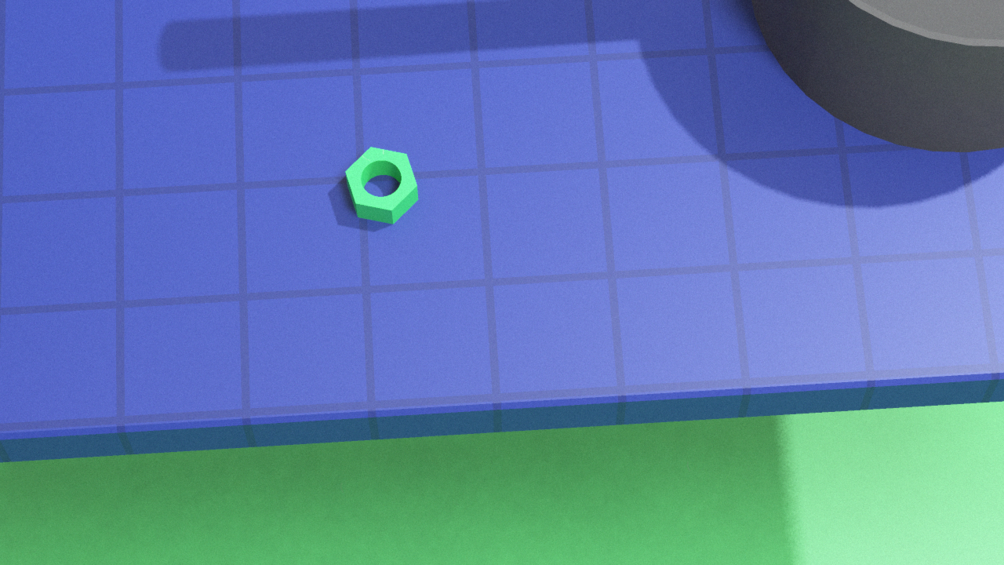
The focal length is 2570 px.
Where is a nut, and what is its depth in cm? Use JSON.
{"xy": [376, 167], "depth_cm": 104.3}
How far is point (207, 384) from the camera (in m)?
1.014
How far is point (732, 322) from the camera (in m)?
1.023
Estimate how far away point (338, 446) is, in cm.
175.1
